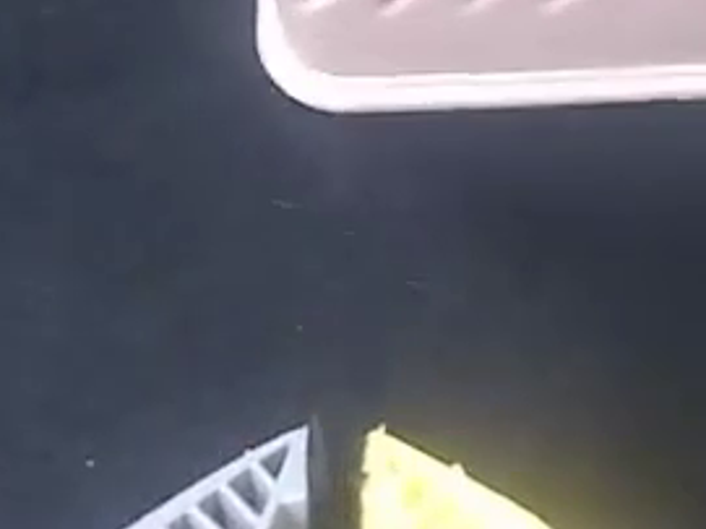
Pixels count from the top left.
Find the depth of pixel x=337, y=66. In millimeters, please. Tell me briefly.
248 mm.
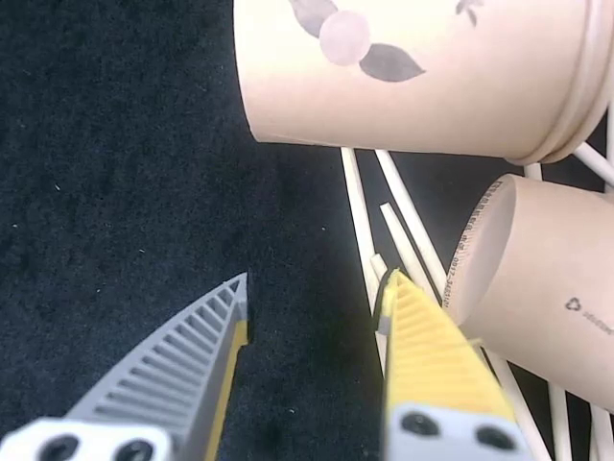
Find the depth of pixel x=194, y=30. In millimeters, please. Tell me briefly.
173 mm.
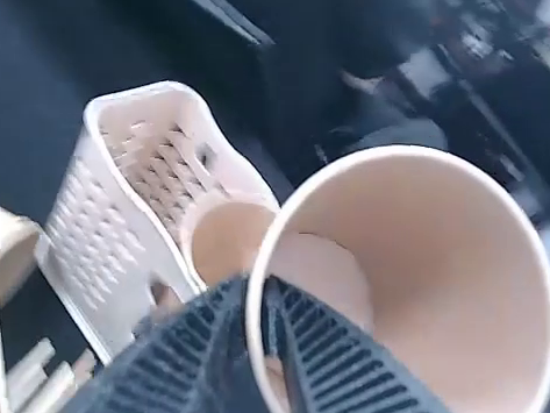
Find the depth of pixel x=162, y=154. In millimeters, please. Tell me briefly.
369 mm.
